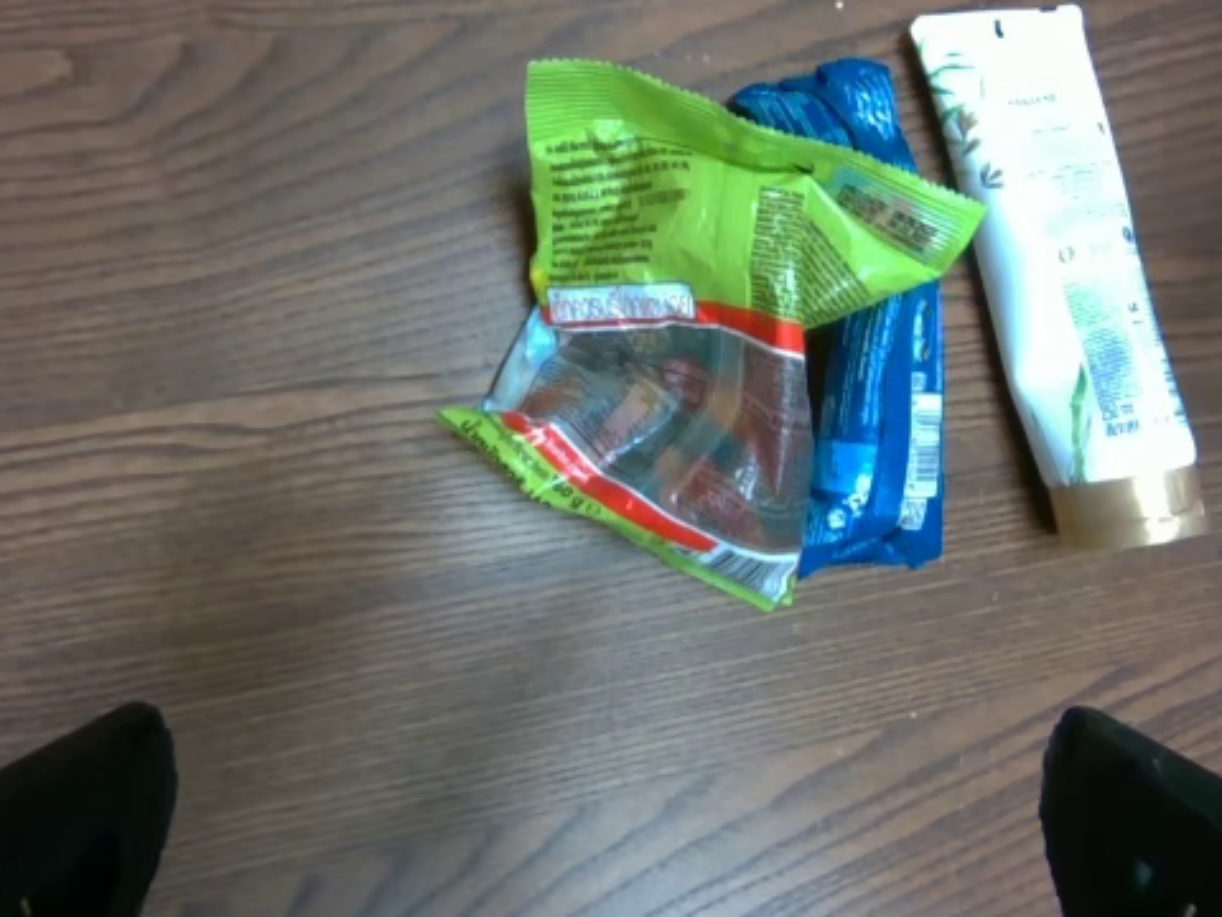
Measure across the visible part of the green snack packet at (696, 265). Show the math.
Real size ≈ 12.7 cm
Endpoints: (580, 512), (762, 127)
Size in pixels = √((762 - 580)² + (512 - 127)²) = 426 px
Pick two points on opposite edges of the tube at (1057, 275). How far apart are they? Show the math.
Real size ≈ 5.4 cm
Endpoints: (988, 294), (1138, 254)
Size in pixels = √((1138 - 988)² + (294 - 254)²) = 155 px
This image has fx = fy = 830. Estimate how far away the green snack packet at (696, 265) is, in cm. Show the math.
Depth = focal length × real size / size in pixels = 830 × 12.7 / 426 = 24.7 cm
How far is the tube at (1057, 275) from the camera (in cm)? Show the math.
Depth = focal length × real size / size in pixels = 830 × 5.4 / 155 = 28.9 cm
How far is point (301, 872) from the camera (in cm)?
27.5
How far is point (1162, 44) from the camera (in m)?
0.347
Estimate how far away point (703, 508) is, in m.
0.265
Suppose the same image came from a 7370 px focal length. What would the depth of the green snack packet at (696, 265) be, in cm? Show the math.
Depth = focal length × real size / size in pixels = 7370 × 12.7 / 426 = 219.7 cm
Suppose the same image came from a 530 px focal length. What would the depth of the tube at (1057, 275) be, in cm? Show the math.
Depth = focal length × real size / size in pixels = 530 × 5.4 / 155 = 18.5 cm
